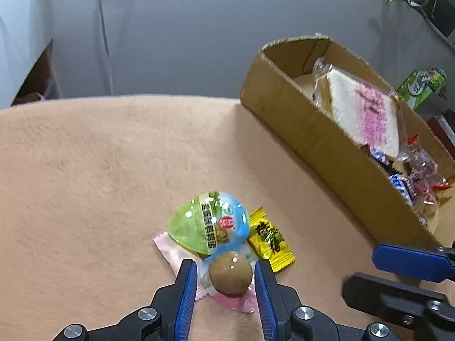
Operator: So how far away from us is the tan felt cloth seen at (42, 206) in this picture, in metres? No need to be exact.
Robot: Around 0.15 metres
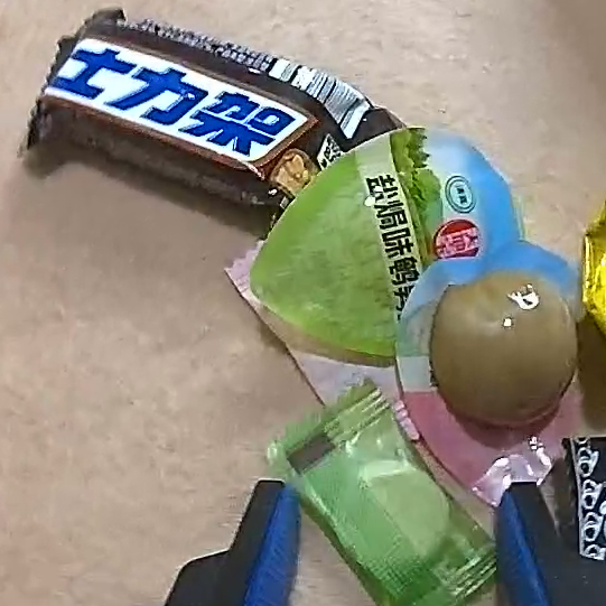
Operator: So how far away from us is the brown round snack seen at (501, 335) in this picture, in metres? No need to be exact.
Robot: Around 0.12 metres
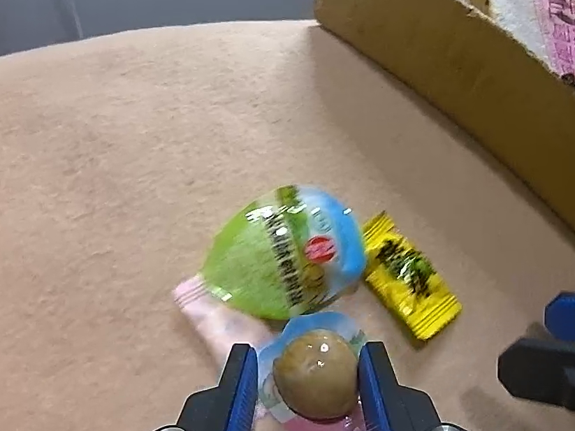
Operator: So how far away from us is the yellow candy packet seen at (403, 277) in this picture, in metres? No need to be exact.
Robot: Around 0.15 metres
